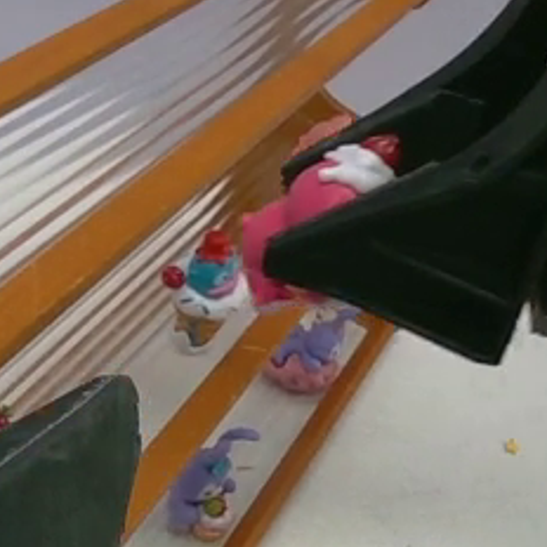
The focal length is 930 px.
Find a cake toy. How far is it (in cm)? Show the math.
Location: (208, 288)
Endpoints: (184, 267), (227, 320)
Apparent span = √((227 - 184)² + (320 - 267)²) = 68 px
Real span ≈ 3.5 cm
Distance from the camera = focal length × real span / apparent span = 930 × 3.5 / 68 = 47.9 cm
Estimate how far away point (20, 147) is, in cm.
38.1
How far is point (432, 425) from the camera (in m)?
0.737
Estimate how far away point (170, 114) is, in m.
0.422
